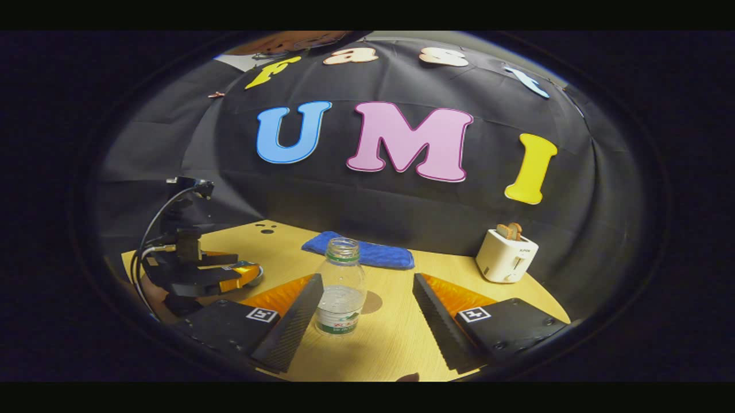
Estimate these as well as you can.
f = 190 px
Estimate how far the surface at (434,221) lies from the toaster near (506,255) in the physical scene. Use centimeters.
roughly 29.7 cm
does the surface at (260,280) exceed 17 cm in distance from the camera
Yes.
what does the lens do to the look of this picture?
it's a wide fisheye view, with curved distortion and dark edges around the scene.
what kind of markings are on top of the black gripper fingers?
black and white square tags
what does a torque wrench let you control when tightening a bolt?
how much torque is applied
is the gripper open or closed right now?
it's open
